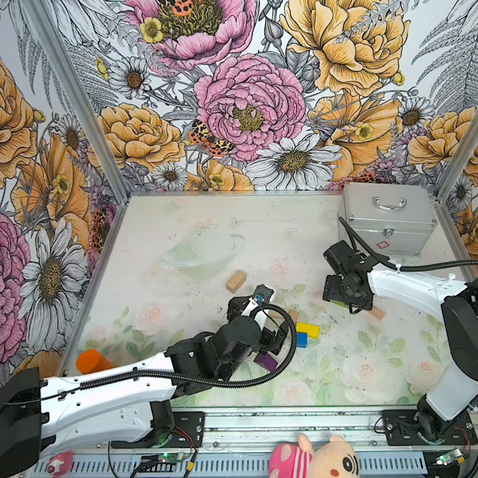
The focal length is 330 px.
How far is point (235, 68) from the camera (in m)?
0.924
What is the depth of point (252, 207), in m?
1.209
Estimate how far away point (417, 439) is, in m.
0.738
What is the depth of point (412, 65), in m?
0.921
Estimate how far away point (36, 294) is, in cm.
81.5
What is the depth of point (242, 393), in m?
0.807
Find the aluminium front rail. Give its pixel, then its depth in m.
(237, 441), 0.744 m
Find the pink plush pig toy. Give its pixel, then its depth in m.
(334, 458), 0.650 m
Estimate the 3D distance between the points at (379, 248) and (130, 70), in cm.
89.3
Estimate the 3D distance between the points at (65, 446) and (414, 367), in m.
0.755
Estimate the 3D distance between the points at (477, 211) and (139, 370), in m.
1.076
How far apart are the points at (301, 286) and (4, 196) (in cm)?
75.6
